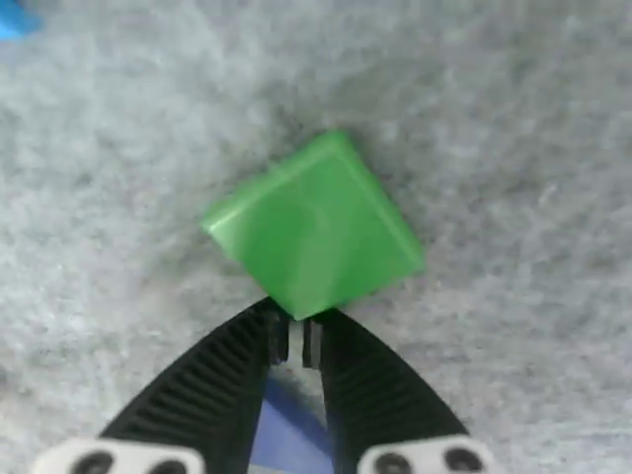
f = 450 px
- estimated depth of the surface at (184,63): 9 centimeters
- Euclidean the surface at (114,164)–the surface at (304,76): 5 centimeters
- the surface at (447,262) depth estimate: 10 centimeters
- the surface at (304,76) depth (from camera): 8 centimeters
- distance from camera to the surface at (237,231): 10 centimeters
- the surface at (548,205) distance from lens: 9 centimeters
